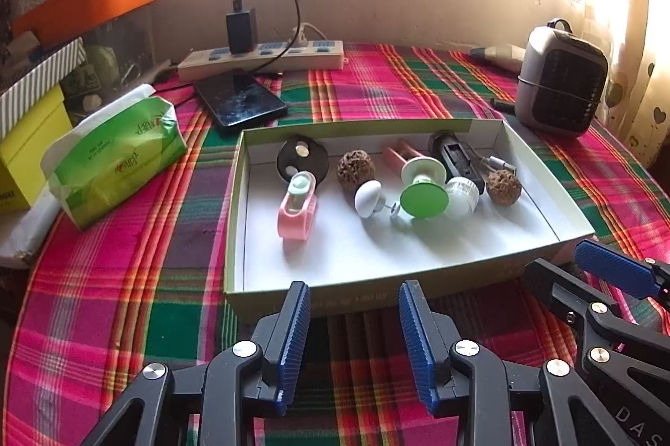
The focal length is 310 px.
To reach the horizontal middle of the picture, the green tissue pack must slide right.
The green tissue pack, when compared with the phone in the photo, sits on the left.
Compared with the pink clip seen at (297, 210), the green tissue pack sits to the left in the photo.
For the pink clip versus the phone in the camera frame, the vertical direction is down.
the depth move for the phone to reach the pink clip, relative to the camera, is closer
